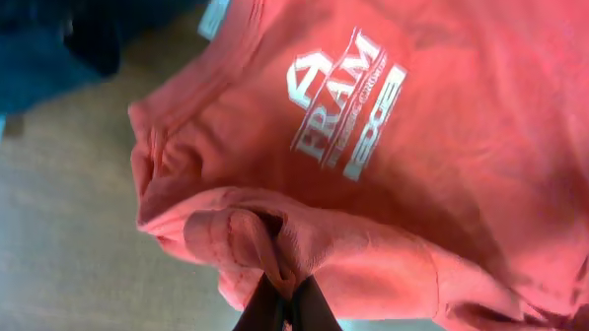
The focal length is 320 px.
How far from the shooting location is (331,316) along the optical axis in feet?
0.208

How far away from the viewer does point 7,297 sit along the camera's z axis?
0.658ft

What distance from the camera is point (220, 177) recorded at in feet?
0.740

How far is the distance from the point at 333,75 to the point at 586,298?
42.0cm

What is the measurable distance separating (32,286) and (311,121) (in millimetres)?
220

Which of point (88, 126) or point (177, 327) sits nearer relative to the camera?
point (88, 126)

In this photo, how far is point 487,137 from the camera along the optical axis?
307 mm

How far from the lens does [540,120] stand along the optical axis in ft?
1.059

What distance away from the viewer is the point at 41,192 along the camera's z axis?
19.9 centimetres

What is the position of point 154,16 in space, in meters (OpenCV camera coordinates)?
(-0.085, -0.090, 0.191)

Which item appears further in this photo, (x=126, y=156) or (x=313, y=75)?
(x=313, y=75)

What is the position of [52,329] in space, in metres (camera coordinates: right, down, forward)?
(-0.163, 0.111, 0.212)

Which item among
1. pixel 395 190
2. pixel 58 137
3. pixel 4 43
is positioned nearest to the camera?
pixel 4 43

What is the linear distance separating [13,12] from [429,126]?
0.280m

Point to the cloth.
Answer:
[269, 233]

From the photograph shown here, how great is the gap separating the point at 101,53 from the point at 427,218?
282mm

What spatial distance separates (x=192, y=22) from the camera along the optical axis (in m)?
0.210

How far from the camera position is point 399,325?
0.310 meters
